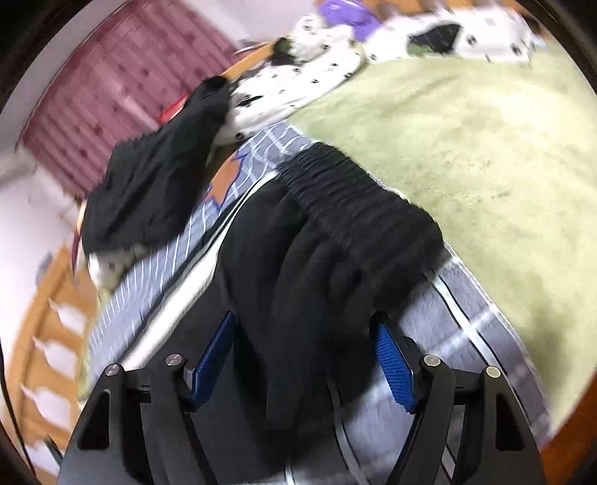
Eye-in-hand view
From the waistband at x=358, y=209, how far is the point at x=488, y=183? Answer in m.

0.108 meters

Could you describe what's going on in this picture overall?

A two-fingered black gripper with blue pads is positioned at a dark garment with a ribbed band, lying among other fabrics on a bed. A pale green sheet covers the bed, with white black-patterned bedding near the far end. A pinkish curtain and a light wooden railing are visible in the background.

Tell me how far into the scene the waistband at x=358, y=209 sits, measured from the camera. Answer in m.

0.127 meters

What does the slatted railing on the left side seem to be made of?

It seems to be made of light-coloured wood.

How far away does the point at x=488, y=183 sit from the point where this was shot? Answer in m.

0.122 meters

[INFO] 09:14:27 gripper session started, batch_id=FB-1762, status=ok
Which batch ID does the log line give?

The batch ID is FB-1762.

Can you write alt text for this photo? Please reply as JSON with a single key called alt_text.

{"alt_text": "A black gripper with blue finger pads reaching toward dark clothing on a bed with a pale green sheet"}

